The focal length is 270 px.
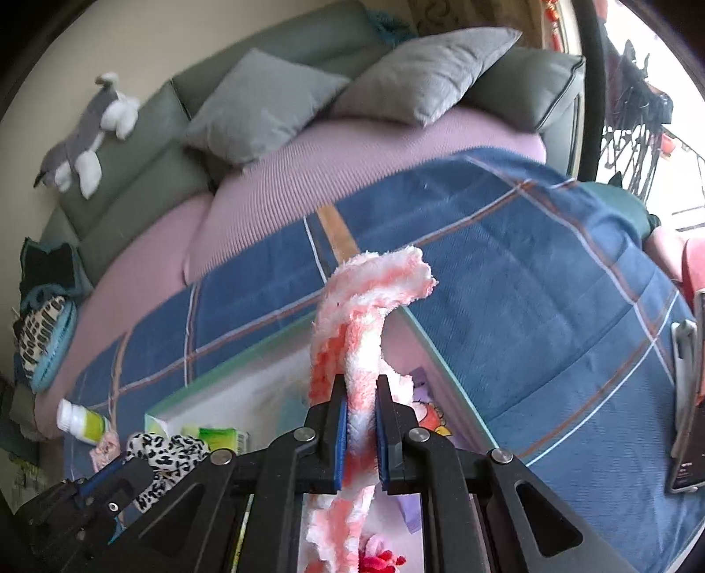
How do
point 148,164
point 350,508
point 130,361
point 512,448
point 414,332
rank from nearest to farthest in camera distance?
point 350,508 → point 512,448 → point 414,332 → point 130,361 → point 148,164

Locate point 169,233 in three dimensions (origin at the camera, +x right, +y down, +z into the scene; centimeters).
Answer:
(-52.1, -21.5, 60.3)

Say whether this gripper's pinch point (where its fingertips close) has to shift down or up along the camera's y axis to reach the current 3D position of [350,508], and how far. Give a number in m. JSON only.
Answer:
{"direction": "down", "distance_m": 0.042}

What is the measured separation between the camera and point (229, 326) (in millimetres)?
286

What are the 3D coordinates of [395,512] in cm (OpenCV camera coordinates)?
(2.5, 13.3, 14.1)

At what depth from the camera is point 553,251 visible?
194 millimetres

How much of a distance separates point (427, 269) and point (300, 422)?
0.132 metres

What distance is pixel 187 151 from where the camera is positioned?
27.05 inches

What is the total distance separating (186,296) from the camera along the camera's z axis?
36.0 cm

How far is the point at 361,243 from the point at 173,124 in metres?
0.996

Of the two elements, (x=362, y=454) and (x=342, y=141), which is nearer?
(x=362, y=454)

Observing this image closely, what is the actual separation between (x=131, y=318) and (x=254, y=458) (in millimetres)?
575

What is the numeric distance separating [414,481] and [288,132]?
0.748 metres

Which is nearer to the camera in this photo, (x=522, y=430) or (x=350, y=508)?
(x=350, y=508)

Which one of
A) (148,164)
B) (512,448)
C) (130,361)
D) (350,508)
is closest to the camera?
(350,508)

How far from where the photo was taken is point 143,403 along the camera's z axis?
0.270 m

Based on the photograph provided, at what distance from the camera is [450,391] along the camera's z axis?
164 mm

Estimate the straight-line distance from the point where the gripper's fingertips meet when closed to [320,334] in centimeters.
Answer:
3.2

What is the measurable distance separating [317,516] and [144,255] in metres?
0.799

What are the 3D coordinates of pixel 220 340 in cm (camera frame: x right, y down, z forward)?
(-15.4, 3.3, 27.9)

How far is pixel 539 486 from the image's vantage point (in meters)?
0.048

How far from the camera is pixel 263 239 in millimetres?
369

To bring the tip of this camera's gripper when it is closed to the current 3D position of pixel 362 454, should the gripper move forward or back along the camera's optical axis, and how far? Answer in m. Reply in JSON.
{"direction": "back", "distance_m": 0.031}

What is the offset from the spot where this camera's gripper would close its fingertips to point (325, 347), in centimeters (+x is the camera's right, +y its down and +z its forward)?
(-1.6, -1.8, 0.2)

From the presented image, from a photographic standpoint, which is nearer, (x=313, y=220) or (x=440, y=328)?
(x=440, y=328)

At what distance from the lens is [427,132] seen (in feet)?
1.355

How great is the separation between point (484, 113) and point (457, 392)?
589 millimetres
